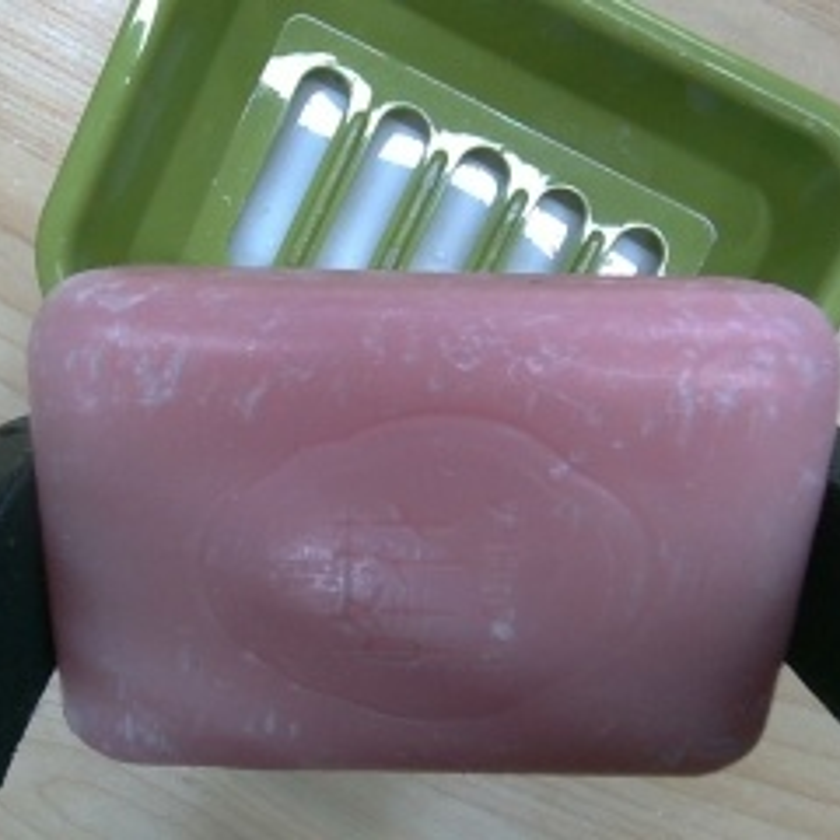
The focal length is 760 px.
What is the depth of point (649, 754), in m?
0.07
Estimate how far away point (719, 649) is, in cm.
7.0
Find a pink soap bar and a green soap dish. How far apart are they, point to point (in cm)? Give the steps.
Pink soap bar: pixel (428, 498), depth ≈ 6.6 cm
Green soap dish: pixel (418, 134), depth ≈ 14.6 cm
Offset across the image ≈ 6.2 cm
Depth offset = 14.6 − 6.6 = 8.0 cm
Straight-line distance = √(offset across the image² + depth offset²) = √(6.2² + 8.0²) = 10.1 cm
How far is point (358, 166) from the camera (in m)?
0.15
